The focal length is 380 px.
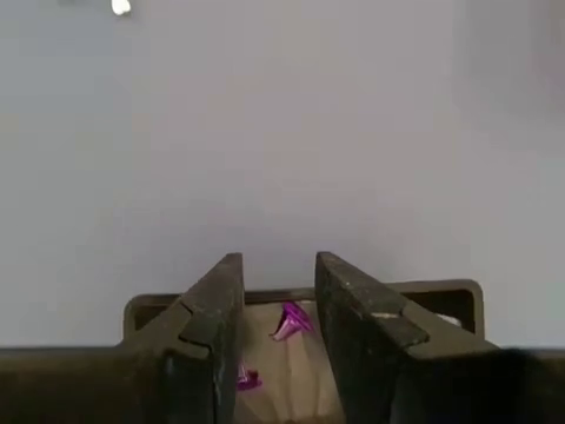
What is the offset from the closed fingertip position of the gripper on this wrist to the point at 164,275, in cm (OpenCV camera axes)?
(-6.2, 1.5, 8.6)

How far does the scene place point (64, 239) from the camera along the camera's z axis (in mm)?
186

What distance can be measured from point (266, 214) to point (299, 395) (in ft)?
0.32

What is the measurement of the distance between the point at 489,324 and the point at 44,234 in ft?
0.83

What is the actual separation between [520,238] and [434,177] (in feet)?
0.22

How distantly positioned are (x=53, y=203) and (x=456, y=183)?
0.738 ft

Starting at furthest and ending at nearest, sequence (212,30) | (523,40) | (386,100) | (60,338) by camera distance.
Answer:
(523,40), (386,100), (212,30), (60,338)

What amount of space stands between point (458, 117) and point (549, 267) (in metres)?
0.11

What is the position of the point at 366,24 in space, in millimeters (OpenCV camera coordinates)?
(48, -109, 228)

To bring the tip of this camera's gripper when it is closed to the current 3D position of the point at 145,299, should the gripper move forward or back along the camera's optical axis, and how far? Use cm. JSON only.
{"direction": "forward", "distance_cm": 3.5}

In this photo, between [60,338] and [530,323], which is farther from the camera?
[530,323]

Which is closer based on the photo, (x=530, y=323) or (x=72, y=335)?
(x=72, y=335)

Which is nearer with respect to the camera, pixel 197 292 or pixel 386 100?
pixel 197 292

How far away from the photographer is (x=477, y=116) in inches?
9.49

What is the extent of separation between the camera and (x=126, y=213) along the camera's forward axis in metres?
0.19

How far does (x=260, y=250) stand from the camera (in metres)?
0.21

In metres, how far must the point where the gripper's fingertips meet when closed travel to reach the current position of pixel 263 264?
0.10

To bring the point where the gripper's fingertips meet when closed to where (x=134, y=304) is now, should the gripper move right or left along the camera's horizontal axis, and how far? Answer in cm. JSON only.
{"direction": "left", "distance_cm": 5.7}

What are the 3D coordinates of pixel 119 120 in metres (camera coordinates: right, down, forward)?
(-0.086, -0.048, 0.194)

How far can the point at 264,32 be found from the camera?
0.21 meters

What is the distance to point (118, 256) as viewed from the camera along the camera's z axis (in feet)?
0.63

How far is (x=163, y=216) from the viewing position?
19.7 cm

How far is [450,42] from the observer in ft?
0.79

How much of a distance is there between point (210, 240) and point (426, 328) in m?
0.15

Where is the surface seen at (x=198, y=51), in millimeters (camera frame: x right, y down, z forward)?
(-46, -88, 205)

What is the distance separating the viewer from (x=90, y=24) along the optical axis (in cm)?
19.3

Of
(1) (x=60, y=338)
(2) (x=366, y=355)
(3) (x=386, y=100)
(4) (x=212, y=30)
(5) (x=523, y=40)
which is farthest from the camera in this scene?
(5) (x=523, y=40)
